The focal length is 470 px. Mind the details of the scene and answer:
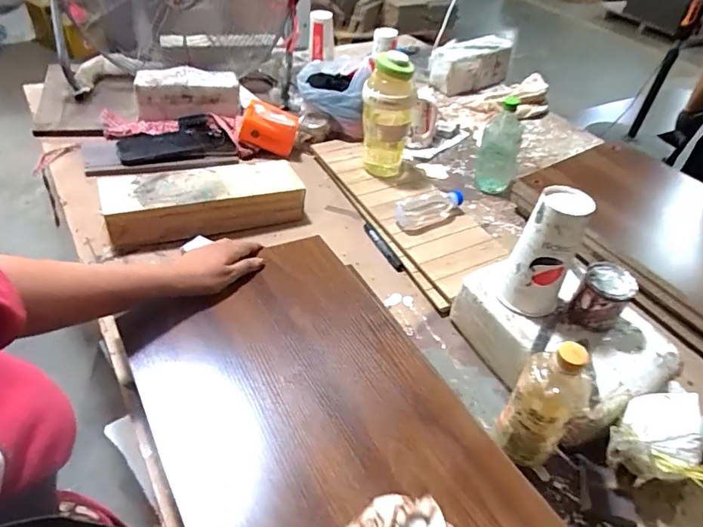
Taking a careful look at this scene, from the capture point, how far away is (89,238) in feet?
2.713

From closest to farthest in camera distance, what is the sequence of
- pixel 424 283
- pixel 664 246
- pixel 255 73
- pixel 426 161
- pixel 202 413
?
pixel 202 413, pixel 424 283, pixel 664 246, pixel 426 161, pixel 255 73

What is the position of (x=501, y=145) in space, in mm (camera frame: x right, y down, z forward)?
(323, -254, 1004)

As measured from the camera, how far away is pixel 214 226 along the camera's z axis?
866 mm

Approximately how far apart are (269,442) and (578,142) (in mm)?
1106

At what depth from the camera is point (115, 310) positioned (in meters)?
0.569

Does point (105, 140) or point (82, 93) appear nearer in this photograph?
point (105, 140)

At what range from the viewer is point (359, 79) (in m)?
1.053

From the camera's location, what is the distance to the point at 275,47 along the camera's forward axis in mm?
1358

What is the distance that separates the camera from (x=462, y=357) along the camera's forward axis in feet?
2.416

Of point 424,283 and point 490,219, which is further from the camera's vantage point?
point 490,219

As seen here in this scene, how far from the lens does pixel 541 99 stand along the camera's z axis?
1.318 meters

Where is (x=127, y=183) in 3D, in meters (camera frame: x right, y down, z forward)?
(-0.393, -0.140, 0.841)

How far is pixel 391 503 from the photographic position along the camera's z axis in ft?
1.463

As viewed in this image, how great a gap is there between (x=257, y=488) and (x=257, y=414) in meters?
0.079

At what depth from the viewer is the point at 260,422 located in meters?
0.518

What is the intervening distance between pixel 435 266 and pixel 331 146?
18.48 inches

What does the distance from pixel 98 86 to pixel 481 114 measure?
1.030 m

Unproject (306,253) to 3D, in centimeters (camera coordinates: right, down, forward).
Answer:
(-7.1, -1.6, 75.3)

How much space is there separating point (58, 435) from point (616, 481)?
2.008ft

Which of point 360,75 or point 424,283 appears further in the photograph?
point 360,75

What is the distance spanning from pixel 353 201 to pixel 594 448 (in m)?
0.625

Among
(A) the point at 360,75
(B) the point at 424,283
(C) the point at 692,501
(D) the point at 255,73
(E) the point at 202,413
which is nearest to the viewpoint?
(E) the point at 202,413
